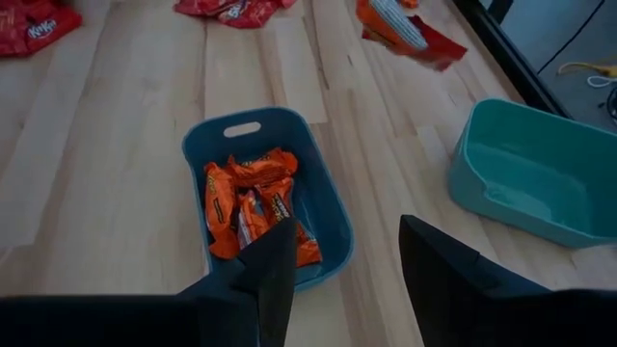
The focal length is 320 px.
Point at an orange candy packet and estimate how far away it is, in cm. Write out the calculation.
Location: (219, 179)
Opposite edges: (205, 212), (233, 209)
Size in the image = √((233 - 205)² + (212 - 209)²) = 28 px
Real size ≈ 2.2 cm
Depth = focal length · real size / size in the image = 320 · 2.2 / 28 = 25.1 cm
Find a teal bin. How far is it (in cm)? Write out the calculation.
Location: (532, 177)
Opposite edges: (525, 230), (560, 117)
Size in the image = √((560 - 525)² + (230 - 117)²) = 118 px
Real size ≈ 11.2 cm
Depth = focal length · real size / size in the image = 320 · 11.2 / 118 = 30.4 cm
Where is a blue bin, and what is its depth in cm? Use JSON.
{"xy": [283, 133], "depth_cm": 29.4}
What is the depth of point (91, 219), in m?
0.275
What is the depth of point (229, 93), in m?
0.366
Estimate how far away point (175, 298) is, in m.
0.037
